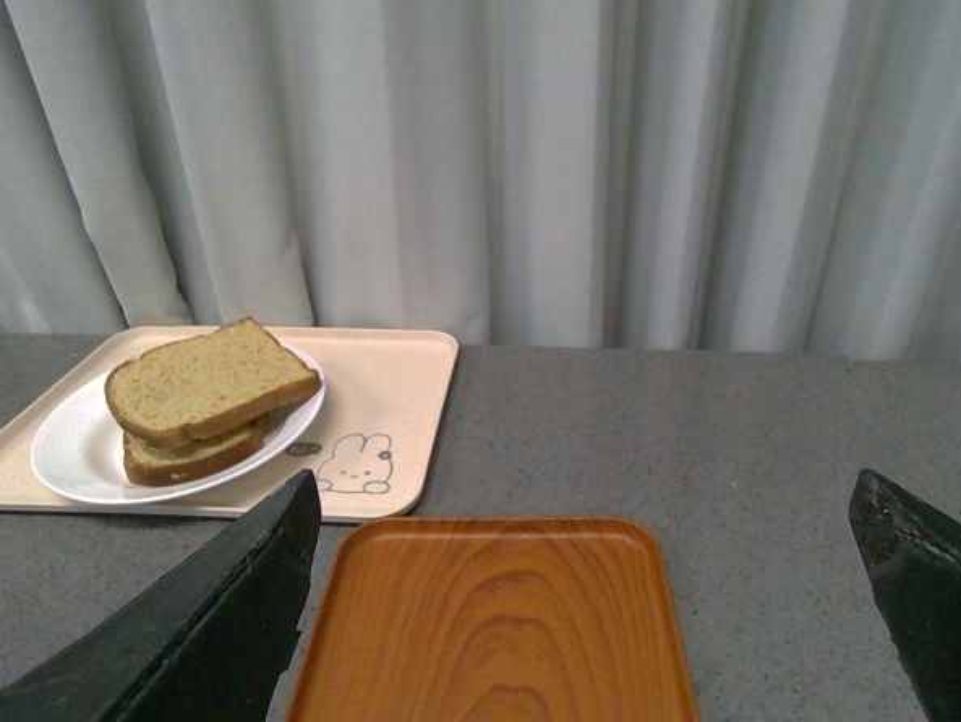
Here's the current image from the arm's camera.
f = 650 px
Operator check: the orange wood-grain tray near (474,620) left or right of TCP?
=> left
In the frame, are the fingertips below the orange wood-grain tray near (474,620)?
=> no
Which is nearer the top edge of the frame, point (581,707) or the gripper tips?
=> the gripper tips
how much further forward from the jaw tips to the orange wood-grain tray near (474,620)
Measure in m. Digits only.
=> 0.180
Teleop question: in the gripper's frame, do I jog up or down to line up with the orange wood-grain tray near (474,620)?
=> down
